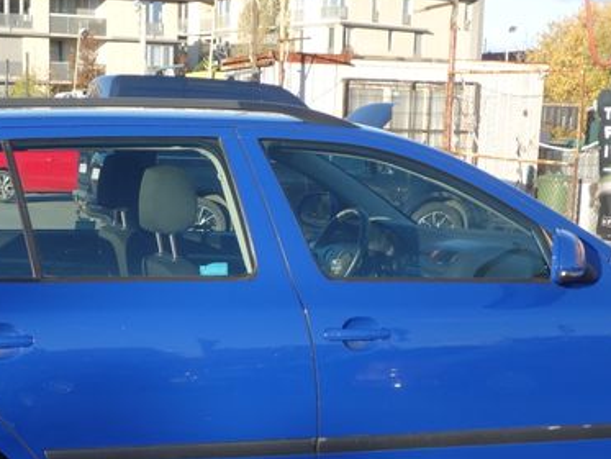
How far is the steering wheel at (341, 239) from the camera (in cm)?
475.6
